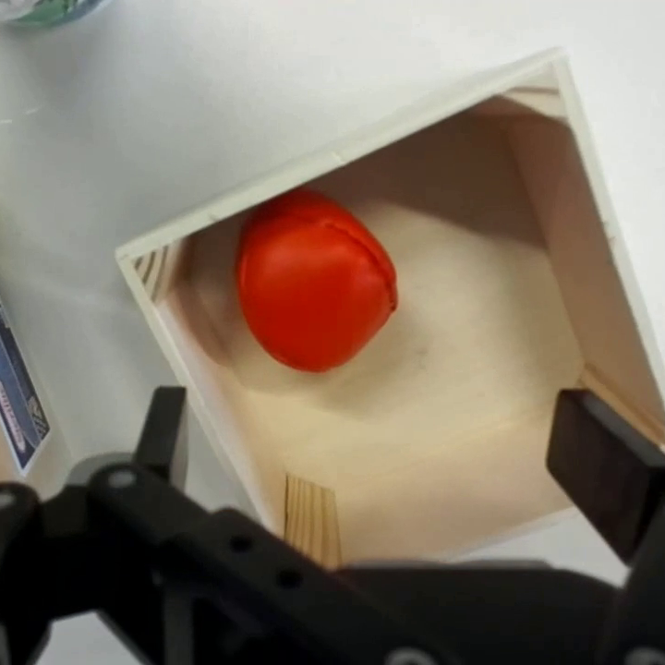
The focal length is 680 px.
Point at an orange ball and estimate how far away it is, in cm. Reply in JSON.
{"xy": [318, 275], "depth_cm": 20.6}
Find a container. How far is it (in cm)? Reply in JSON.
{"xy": [383, 451], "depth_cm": 27.1}
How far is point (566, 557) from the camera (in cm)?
27.9
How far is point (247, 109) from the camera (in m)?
0.239
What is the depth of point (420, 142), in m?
0.237
